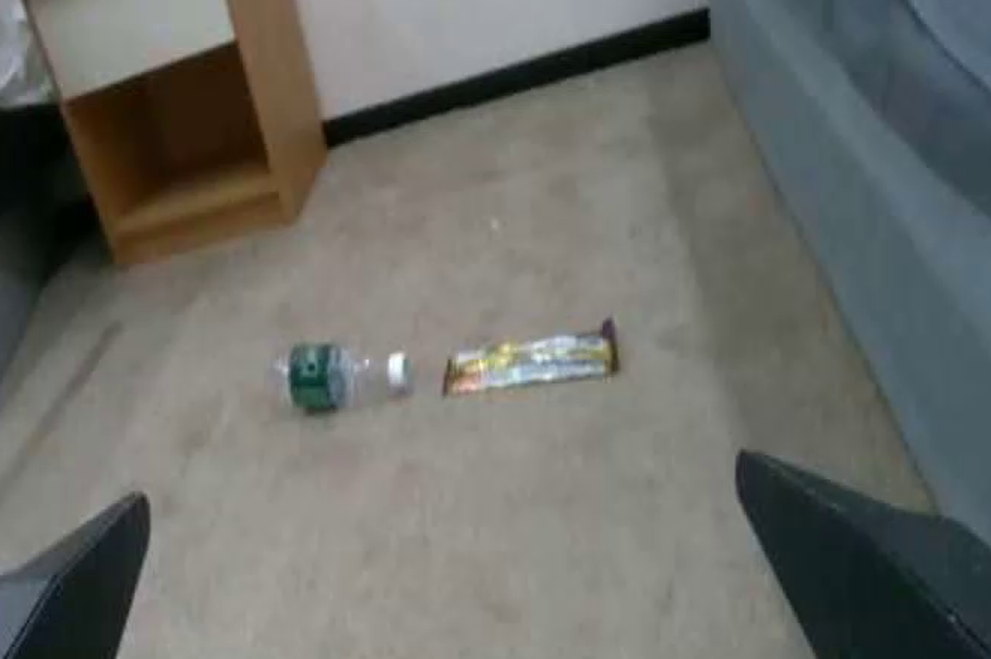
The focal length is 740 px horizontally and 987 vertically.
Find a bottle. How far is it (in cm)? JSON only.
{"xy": [324, 376], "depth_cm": 91.3}
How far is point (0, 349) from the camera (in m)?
1.313
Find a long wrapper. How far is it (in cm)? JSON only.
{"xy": [568, 357], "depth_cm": 87.0}
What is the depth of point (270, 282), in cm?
125.6
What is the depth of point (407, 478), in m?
0.805
